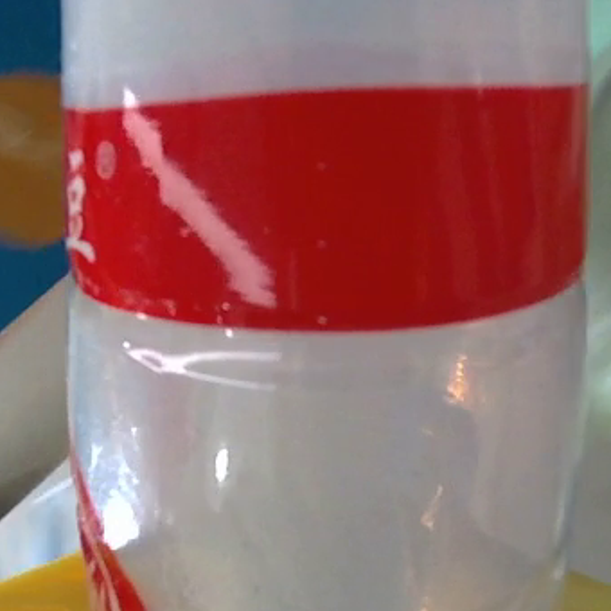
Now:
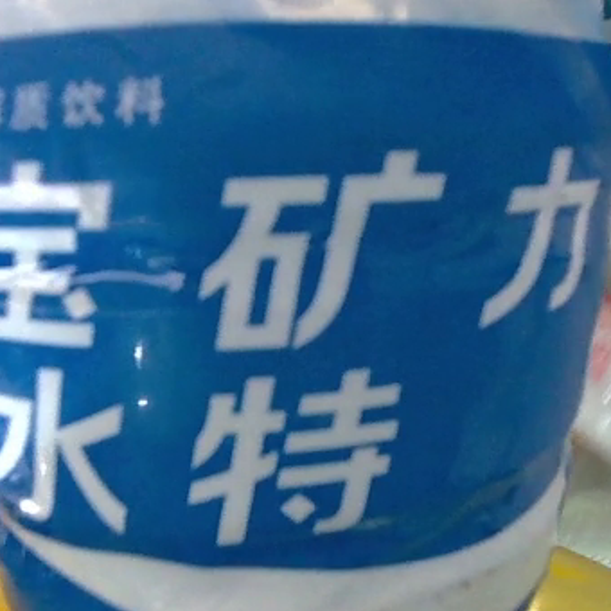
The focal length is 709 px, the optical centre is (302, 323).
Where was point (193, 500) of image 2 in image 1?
out of view
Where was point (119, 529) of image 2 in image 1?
moved
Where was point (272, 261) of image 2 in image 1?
out of view
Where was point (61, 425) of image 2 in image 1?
moved
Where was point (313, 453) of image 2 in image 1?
out of view
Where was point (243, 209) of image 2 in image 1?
out of view
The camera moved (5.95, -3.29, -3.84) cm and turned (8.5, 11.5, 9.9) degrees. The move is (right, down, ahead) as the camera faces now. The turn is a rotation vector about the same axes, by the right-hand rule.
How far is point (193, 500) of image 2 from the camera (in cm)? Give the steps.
In image 1: out of view, so can't triangulate
Depth ≈ 5.5 cm
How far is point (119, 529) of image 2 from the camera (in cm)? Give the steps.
In image 1: it moved, so can't triangulate
Depth ≈ 5.7 cm
